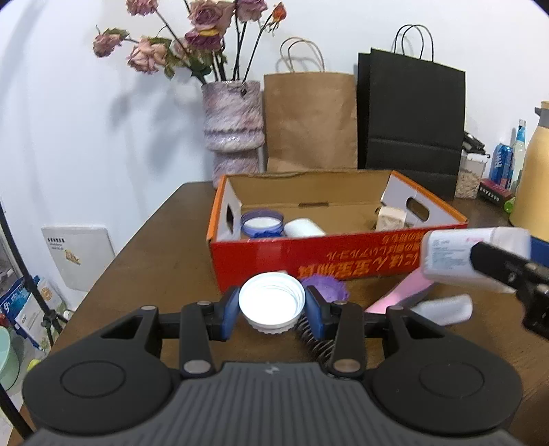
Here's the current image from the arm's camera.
the point at (166, 349) camera depth ... 8.1 inches
the point at (148, 35) z distance from camera ... 18.2 inches
point-to-point distance the point at (240, 338)–the point at (487, 173) ... 33.8 inches
farther item, the point at (244, 232) vs the point at (82, 224) ... The point at (82, 224)
the point at (240, 338) depth ... 8.8 inches
the point at (290, 134) distance from lens ... 21.2 inches
distance from camera to the point at (487, 173) ... 23.5 inches
estimated 3D distance, the point at (166, 349) to the point at (244, 232) ... 8.6 inches
